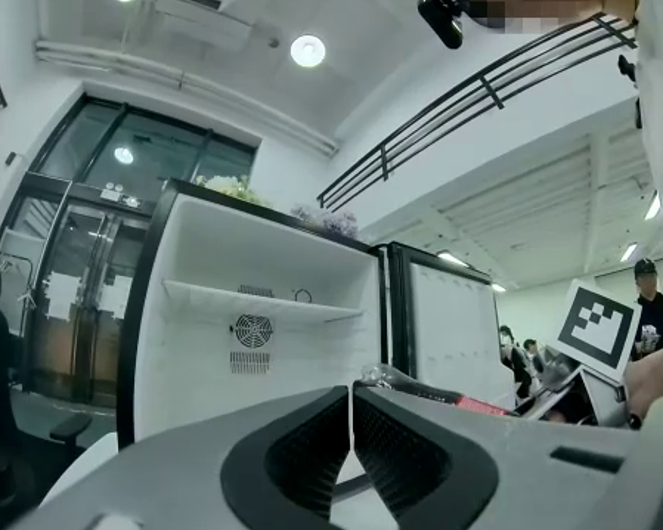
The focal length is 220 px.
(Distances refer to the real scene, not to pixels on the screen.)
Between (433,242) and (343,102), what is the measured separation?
10.029 ft

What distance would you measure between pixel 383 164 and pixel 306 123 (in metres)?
2.273

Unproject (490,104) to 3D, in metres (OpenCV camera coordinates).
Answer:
(1.514, -1.631, 1.618)

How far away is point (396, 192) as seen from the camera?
2511 millimetres

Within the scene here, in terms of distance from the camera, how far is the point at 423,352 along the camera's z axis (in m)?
0.367

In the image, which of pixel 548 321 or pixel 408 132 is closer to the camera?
pixel 408 132

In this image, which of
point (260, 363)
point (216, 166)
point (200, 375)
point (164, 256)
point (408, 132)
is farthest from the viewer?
point (216, 166)

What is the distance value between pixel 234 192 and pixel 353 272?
0.289 meters

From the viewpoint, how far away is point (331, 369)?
19.67 inches

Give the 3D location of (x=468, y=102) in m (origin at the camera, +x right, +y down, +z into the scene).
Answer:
(1.438, -1.810, 1.876)

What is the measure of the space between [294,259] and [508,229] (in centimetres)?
355.4

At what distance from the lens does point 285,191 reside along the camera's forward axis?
12.507 feet

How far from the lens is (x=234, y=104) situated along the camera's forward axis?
342.6 cm

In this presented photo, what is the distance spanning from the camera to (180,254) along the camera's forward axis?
14.78 inches

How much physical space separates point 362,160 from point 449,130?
4.960 feet

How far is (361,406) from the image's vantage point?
90mm

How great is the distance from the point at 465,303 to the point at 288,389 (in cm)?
48.3

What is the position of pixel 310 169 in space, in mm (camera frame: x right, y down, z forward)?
(-422, -1886, 4228)

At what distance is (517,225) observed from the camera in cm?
257.4

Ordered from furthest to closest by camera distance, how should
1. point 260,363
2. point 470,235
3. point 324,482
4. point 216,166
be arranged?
point 216,166
point 470,235
point 260,363
point 324,482

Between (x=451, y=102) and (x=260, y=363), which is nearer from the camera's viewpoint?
(x=260, y=363)

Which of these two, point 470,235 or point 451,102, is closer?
point 451,102

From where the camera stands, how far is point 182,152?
3.273m
